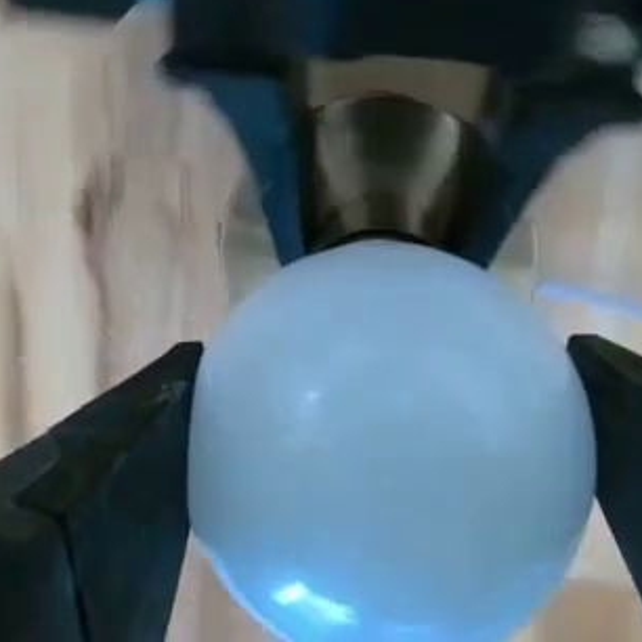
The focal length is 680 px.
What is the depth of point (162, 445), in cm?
8.3
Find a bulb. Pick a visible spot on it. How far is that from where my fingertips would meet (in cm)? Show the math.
Where the fingertips would meet: pixel (393, 381), depth ≈ 10.9 cm
Bulb: pixel (393, 435), depth ≈ 8.5 cm
Ahead = object depth − fingertip depth = 8.5 − 10.9 = -2.4 cm
Right of the fingertips ≈ -0.2 cm
Down from the fingertips ≈ 0.3 cm
Total distance = √(ahead² + right² + down²) = √((-2.4)² + (-0.2)² + 0.3²) = 2.4 cm
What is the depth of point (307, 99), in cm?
16.0
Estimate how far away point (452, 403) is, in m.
0.09
